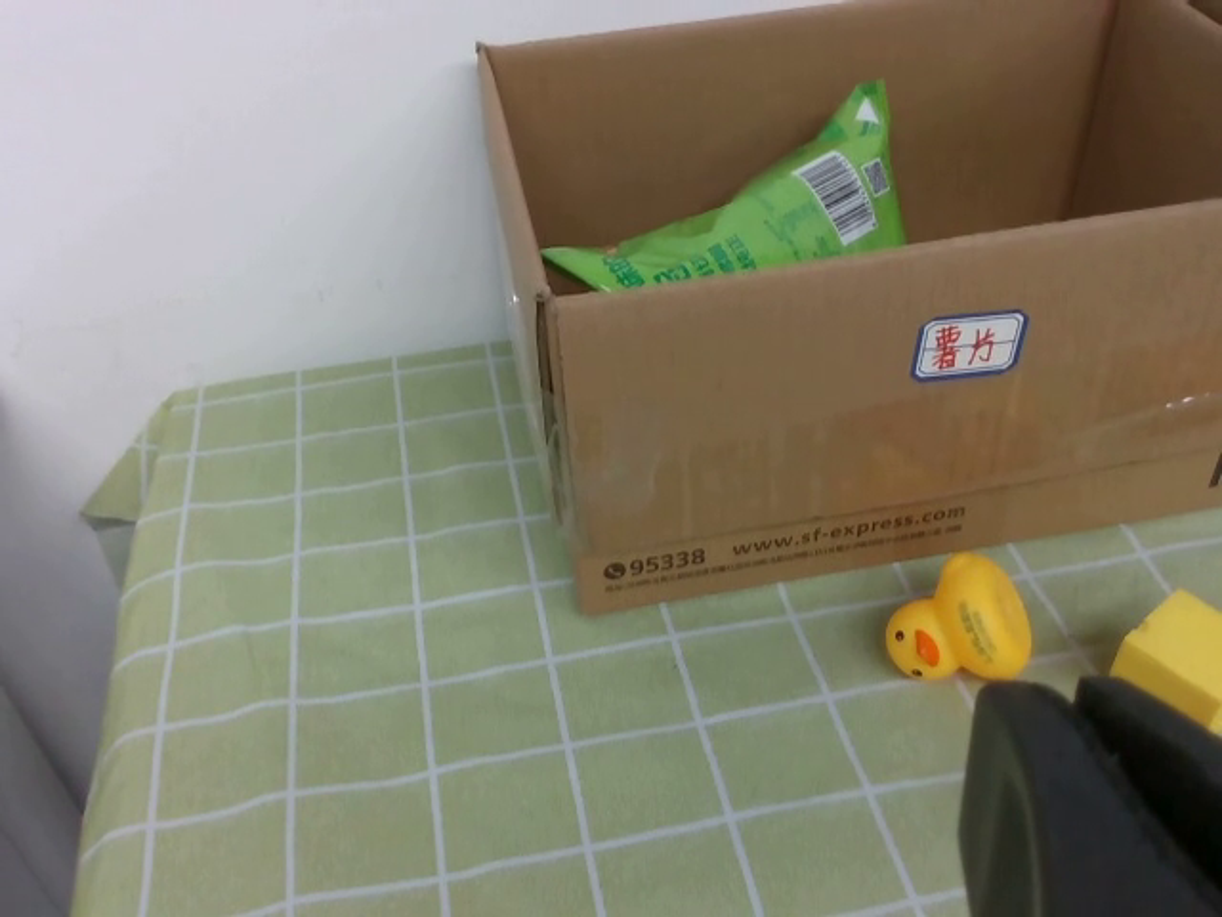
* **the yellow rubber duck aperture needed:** 48 millimeters
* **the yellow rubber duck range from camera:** 413 millimeters
